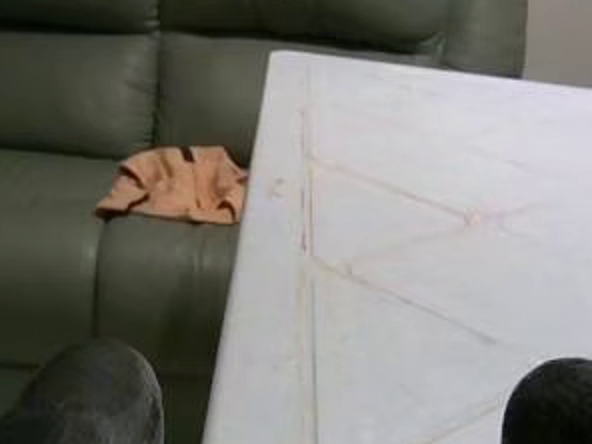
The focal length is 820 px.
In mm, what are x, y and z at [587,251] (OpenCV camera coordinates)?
(155, 16, 438)

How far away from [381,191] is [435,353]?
0.18 m

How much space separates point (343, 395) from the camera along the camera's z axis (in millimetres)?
284

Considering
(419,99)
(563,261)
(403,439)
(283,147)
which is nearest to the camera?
(403,439)

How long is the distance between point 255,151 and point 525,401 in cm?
44.0

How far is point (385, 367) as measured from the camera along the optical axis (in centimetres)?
30.5

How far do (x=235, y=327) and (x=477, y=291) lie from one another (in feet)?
0.40

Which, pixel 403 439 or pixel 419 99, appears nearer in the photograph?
pixel 403 439

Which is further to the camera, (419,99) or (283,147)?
(419,99)

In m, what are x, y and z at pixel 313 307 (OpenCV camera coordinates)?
(0.007, 0.036, 0.343)

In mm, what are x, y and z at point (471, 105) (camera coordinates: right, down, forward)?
(158, -105, 763)

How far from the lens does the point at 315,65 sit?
0.79 meters

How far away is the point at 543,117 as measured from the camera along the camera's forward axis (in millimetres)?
757

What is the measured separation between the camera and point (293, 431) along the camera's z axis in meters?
0.26

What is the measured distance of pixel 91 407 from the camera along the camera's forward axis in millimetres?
79

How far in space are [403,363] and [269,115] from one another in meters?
0.34

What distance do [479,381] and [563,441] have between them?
22.0 cm

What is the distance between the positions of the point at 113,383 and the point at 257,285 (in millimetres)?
268

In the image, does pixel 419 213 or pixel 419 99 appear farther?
pixel 419 99

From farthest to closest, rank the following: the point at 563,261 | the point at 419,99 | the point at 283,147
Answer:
the point at 419,99 > the point at 283,147 > the point at 563,261

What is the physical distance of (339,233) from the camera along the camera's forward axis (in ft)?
1.39

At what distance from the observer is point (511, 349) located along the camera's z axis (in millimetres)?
330

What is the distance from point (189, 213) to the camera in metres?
1.14
